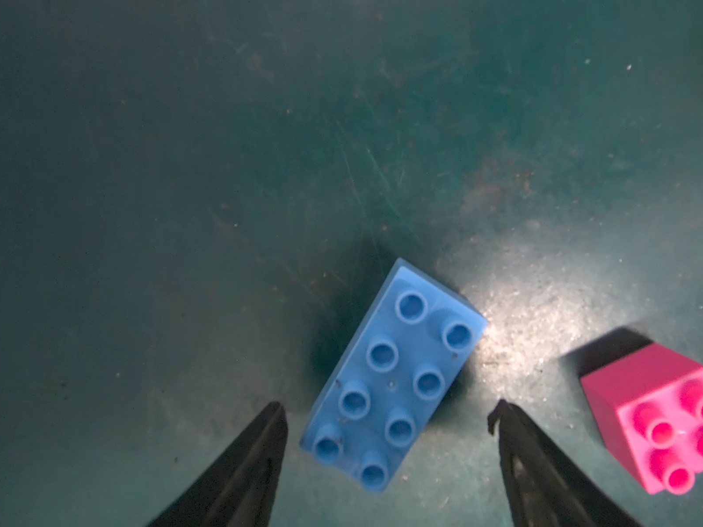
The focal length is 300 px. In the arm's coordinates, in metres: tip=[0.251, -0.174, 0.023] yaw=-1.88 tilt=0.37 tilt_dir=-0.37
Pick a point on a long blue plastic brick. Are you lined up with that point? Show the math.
Long blue plastic brick: at (393, 374)
Going straight down, the gripper lands at: (392, 424)
Gap right in the image ≈ 0.000 m
Gap up in the image ≈ 0.019 m
Image right, in the arm's axes = (cos(yaw), sin(yaw)) = (cos(-1.88), sin(-1.88)) = (-0.304, -0.953)
Image up, in the arm's axes = (-sin(yaw), cos(yaw)) = (0.953, -0.304)
Move = gap right * image right + gap up * image up = 0.000 * (-0.304, -0.953) + 0.019 * (0.953, -0.304) = (0.018, -0.006) m
Goal = tip + move = (0.251, -0.174) + (0.018, -0.006) = (0.269, -0.180) m
Length of the move = sqrt(0.018^2 + (-0.006)^2) = 0.019 m
Lined up (within 0.02 m)? 0.019 < 0.02, so yes
